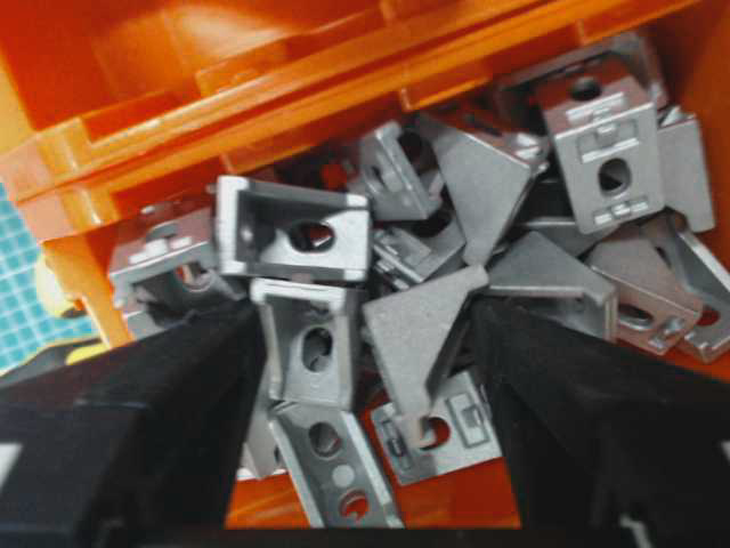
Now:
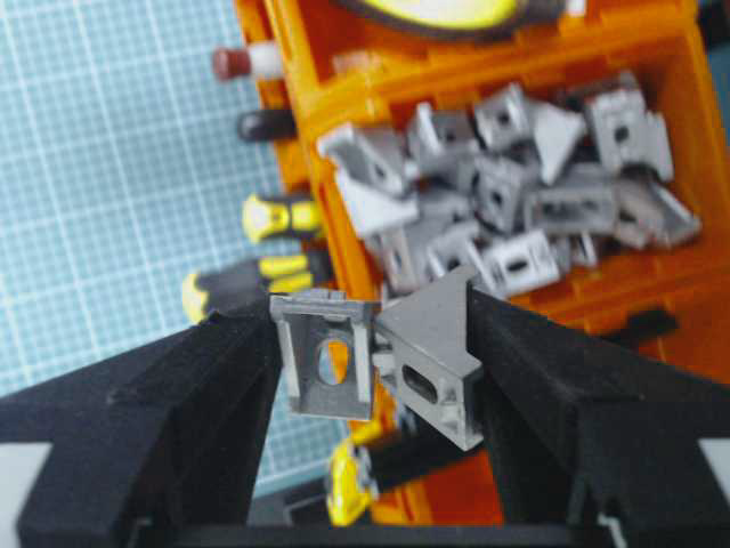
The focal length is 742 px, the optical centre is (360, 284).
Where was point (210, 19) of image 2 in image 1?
out of view
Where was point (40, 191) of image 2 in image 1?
out of view
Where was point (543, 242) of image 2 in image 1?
[467, 392]
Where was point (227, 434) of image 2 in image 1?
on the gripper
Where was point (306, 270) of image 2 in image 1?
hidden
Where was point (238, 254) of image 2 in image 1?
hidden
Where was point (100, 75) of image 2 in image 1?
out of view
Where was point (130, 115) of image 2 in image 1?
out of view
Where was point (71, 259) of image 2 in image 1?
out of view
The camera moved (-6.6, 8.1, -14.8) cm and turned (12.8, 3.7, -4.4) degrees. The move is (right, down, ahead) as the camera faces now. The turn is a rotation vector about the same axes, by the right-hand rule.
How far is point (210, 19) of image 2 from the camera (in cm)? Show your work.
In image 1: out of view, so can't triangulate
Depth by eye ≈ 52.3 cm
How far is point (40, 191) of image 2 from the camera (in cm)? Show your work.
In image 1: out of view, so can't triangulate
Depth by eye ≈ 50.8 cm
